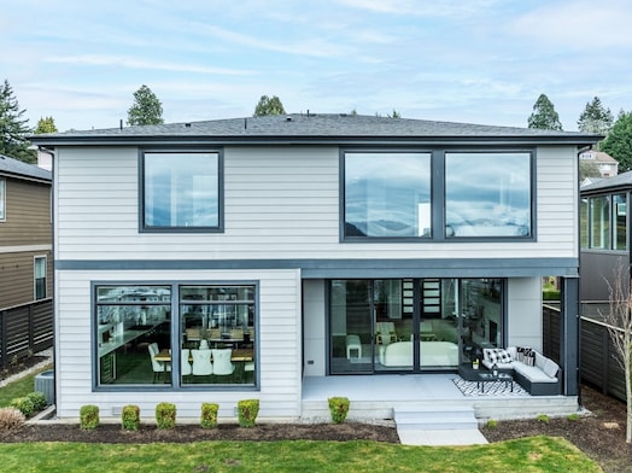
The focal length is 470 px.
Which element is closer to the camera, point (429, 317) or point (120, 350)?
point (120, 350)

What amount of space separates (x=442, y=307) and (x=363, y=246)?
9.70ft

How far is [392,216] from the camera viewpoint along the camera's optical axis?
9220mm

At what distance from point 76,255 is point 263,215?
3.67m

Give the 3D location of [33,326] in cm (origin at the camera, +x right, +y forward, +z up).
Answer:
(-836, 1406, -266)

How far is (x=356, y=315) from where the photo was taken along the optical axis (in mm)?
10747

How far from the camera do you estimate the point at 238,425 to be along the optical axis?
28.7 ft

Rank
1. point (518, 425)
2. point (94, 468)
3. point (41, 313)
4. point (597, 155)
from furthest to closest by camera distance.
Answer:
point (597, 155) → point (41, 313) → point (518, 425) → point (94, 468)

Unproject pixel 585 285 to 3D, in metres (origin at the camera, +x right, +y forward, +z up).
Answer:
(9.41, 16.06, -1.70)

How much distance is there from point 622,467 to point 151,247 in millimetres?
8654

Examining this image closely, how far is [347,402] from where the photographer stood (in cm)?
873

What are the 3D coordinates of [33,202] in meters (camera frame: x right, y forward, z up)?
(-9.98, 16.77, 1.21)

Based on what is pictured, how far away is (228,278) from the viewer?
29.8 ft

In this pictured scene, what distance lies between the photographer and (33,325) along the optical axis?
553 inches

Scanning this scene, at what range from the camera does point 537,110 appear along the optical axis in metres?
65.9

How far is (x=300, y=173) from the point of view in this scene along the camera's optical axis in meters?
9.09

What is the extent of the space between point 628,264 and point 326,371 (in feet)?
32.7

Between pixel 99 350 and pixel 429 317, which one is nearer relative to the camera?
pixel 99 350

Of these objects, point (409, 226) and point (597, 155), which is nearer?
point (409, 226)

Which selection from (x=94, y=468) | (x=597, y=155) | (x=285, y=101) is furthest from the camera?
(x=597, y=155)

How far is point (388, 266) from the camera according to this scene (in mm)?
9177

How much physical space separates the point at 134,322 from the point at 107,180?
9.19 feet

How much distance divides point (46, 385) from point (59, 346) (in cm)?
126
